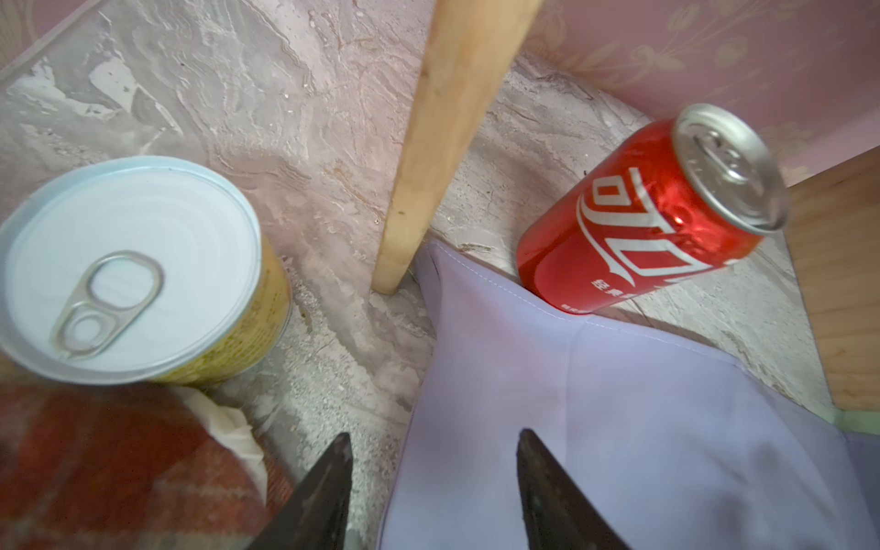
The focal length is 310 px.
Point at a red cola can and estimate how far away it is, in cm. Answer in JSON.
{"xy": [683, 201], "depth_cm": 11.2}
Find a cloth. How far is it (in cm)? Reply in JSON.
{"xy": [701, 463], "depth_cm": 20.4}
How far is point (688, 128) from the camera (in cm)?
11.9
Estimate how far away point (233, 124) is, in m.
0.193
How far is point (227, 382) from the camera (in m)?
0.151
